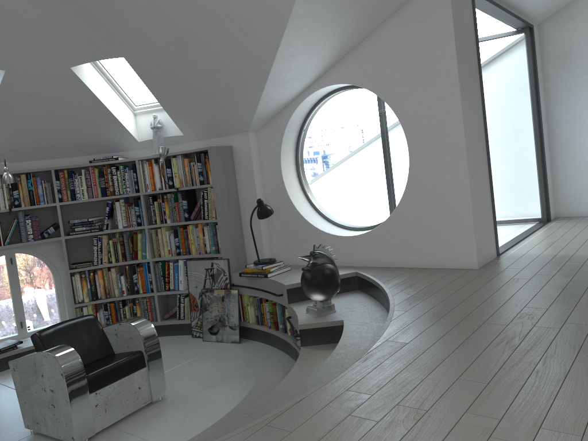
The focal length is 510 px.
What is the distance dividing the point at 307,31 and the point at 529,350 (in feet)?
9.21

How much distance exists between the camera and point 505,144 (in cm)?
2666

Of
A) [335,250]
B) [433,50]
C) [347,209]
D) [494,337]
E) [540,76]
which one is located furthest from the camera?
[347,209]

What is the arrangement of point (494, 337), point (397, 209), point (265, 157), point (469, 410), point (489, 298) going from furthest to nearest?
point (265, 157) > point (397, 209) > point (489, 298) > point (494, 337) > point (469, 410)

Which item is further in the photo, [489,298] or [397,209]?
[397,209]

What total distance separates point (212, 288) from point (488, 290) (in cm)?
297

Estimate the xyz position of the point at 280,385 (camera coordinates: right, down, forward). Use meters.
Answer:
(-0.09, 1.14, 3.22)

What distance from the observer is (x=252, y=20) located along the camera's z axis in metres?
3.85

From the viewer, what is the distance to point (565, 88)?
20.8 ft

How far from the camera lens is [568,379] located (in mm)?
2090

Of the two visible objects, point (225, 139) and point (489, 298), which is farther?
point (225, 139)

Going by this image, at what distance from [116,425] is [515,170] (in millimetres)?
26437

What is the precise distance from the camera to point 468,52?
4.34m

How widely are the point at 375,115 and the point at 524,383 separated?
34423 millimetres

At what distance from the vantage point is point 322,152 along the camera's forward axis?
35.8 m

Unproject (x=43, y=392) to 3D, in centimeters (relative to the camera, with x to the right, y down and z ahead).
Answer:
(-176, 131, 357)

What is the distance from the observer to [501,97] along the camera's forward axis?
87.1 ft

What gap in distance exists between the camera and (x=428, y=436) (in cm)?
179

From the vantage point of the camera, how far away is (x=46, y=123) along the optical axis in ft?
17.7

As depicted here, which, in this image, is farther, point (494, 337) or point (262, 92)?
point (262, 92)

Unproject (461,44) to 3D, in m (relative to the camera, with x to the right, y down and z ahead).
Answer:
(1.39, -1.33, 4.23)

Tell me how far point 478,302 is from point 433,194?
1315 millimetres

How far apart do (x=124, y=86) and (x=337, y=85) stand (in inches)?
614
